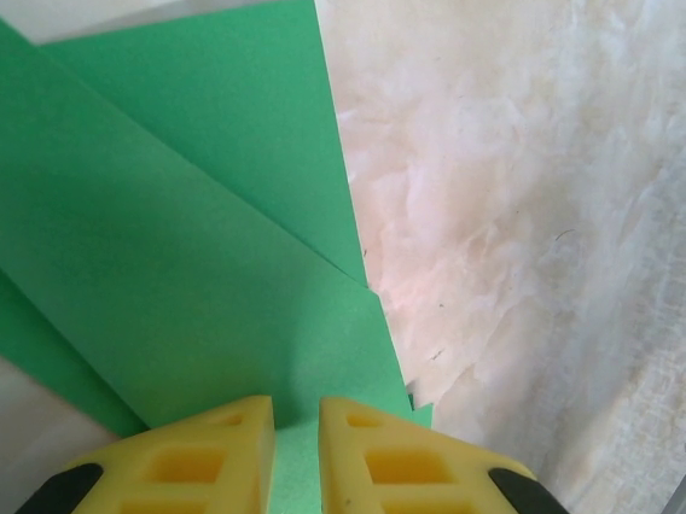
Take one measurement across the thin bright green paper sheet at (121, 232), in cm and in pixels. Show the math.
Physical span ~ 3.0 cm
Endpoints: (50, 323), (180, 158)
Apparent span = sqrt((180 - 50)**2 + (323 - 158)**2) = 210 px
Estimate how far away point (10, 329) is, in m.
0.063
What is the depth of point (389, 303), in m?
0.112
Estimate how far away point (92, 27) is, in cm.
6.2
